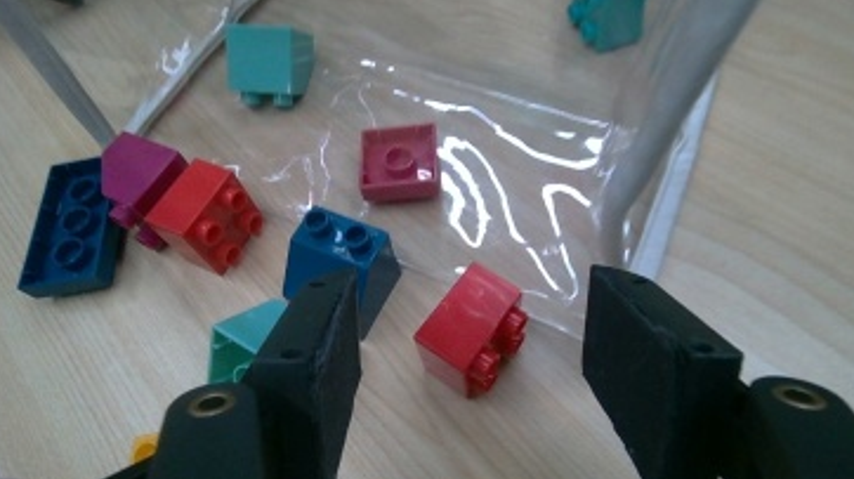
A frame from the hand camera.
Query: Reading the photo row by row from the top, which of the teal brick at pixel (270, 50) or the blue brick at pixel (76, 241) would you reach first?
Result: The teal brick.
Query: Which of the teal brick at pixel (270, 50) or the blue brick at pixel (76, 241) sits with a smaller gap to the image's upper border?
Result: The teal brick.
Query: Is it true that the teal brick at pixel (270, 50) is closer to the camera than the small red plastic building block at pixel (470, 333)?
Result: No.
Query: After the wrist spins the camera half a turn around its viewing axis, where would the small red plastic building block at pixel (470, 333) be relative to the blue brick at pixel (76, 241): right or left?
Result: Left.
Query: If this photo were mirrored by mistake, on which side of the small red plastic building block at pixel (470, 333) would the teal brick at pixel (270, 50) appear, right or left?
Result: Right.
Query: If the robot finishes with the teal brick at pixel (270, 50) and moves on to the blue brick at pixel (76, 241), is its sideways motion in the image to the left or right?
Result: Left.
